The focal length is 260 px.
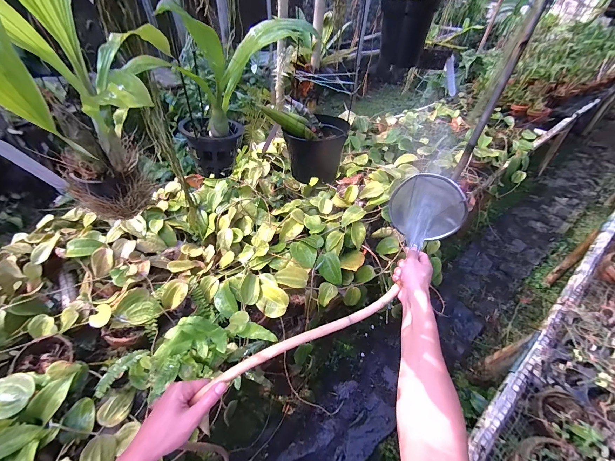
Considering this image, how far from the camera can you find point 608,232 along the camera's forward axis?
127.8 cm

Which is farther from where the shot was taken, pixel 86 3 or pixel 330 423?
pixel 330 423

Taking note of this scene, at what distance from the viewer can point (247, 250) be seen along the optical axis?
1.009 meters

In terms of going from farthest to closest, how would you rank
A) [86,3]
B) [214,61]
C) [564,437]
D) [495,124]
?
[495,124] > [564,437] > [86,3] > [214,61]

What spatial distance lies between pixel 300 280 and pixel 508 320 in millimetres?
1385

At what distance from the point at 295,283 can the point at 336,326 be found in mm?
444

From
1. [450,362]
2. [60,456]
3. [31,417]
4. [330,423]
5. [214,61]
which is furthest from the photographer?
[450,362]

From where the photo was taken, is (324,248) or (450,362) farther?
(450,362)

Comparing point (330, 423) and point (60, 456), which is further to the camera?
point (330, 423)

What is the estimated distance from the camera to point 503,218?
207.6 centimetres

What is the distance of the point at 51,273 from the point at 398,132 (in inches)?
71.30

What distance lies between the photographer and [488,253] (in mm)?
1822

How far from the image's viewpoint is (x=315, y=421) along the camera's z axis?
1197 mm

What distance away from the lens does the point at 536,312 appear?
1575mm

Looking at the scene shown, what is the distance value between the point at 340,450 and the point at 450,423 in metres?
1.072

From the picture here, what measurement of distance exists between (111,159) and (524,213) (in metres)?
2.700

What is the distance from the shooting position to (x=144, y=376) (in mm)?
755

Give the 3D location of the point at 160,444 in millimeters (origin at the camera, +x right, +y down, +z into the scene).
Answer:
(-203, 296, 358)

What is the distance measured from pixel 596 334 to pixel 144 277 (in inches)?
61.94

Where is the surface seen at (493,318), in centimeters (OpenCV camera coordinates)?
(109.9, 52.2, 153.0)

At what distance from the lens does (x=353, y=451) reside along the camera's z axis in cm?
115.7

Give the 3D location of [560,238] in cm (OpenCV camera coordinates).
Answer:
(187.6, 6.1, 192.6)

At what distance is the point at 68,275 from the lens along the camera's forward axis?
1012 millimetres
